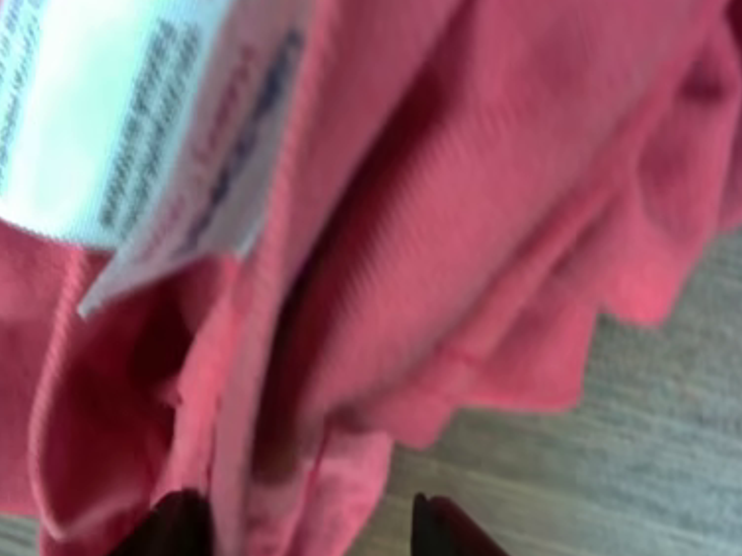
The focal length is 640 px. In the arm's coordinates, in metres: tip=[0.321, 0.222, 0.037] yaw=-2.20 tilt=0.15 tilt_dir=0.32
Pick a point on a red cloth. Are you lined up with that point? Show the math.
Red cloth: pixel (571, 83)
Going straight down, the gripper lands at: (335, 424)
Error right in the picture ≈ 0.034 m
Error up in the picture ≈ 0.062 m
Picture right, in the arm's axes = (cos(yaw), sin(yaw)) = (cos(-2.20), sin(-2.20)) = (-0.589, -0.808)
Picture up, in the arm's axes = (-sin(yaw), cos(yaw)) = (0.808, -0.589)
Move = error right * picture right + error up * picture up = 0.034 * (-0.589, -0.808) + 0.062 * (0.808, -0.589) = (0.030, -0.064) m
Target = tip + move = (0.321, 0.222) + (0.030, -0.064) = (0.351, 0.158) m
Distance to move = sqrt(0.030^2 + (-0.064)^2) = 0.071 m
Lined up (within 0.02 m)? 0.071 >= 0.02, so no
